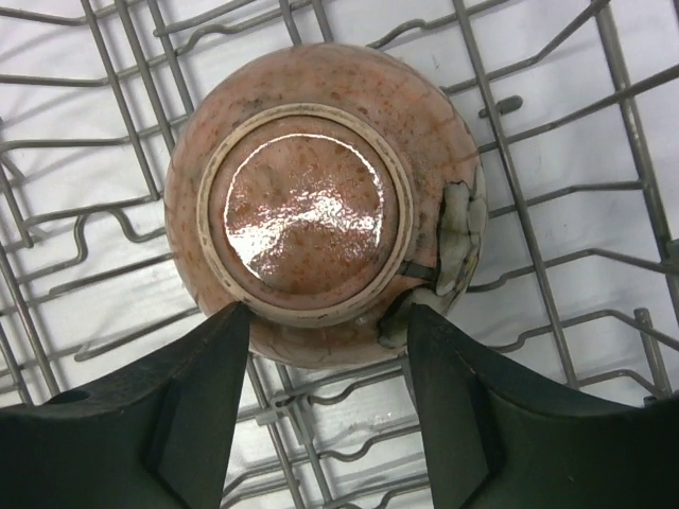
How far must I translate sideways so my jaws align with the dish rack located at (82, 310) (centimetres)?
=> left: 12.4
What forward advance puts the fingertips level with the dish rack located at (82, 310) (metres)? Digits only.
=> 0.044
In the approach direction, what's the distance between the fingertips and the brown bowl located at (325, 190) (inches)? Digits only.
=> 0.5
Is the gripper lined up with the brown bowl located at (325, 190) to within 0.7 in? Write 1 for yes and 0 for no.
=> 0
